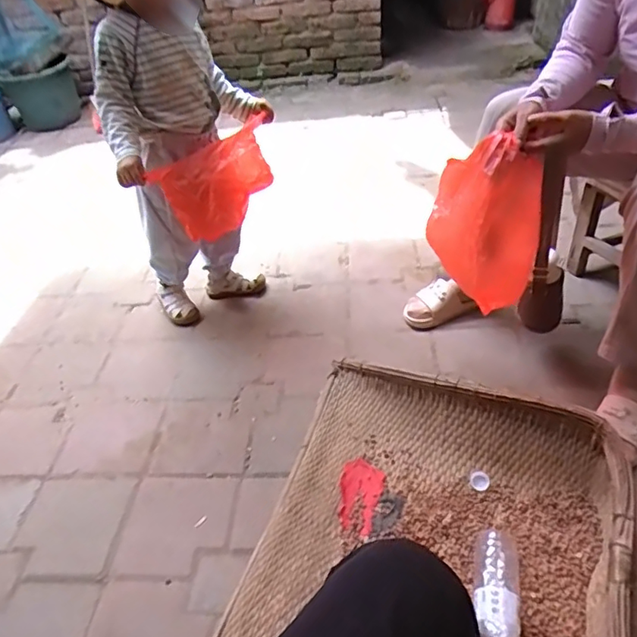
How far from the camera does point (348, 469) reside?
1029mm

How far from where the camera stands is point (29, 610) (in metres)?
0.912

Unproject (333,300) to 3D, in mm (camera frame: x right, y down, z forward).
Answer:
(41, -49, 1504)

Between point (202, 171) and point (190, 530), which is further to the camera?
point (202, 171)

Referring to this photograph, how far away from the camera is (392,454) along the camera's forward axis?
41.32 inches

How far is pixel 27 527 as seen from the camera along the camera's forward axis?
103.2 centimetres

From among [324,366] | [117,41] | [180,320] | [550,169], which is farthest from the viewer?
[180,320]

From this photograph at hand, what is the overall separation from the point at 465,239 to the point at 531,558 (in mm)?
541

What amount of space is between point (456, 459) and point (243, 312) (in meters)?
0.734

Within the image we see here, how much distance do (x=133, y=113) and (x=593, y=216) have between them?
113.8 centimetres

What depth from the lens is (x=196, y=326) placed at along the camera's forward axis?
4.829 feet

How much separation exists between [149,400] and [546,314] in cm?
89.6

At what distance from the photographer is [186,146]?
124.7 centimetres

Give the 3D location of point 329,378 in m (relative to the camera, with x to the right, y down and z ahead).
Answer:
(0.024, 0.129, 1.170)

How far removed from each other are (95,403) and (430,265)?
97.3 centimetres

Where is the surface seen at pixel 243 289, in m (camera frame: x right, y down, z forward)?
(-0.213, -0.083, 1.557)

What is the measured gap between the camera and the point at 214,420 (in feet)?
3.930

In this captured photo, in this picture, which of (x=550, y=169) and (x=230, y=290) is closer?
(x=550, y=169)

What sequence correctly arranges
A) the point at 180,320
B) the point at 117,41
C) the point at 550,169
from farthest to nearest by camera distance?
1. the point at 180,320
2. the point at 117,41
3. the point at 550,169

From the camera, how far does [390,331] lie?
4.554ft

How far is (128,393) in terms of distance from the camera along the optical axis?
4.183ft

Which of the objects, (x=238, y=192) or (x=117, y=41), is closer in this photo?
(x=117, y=41)

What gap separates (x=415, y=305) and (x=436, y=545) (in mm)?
623
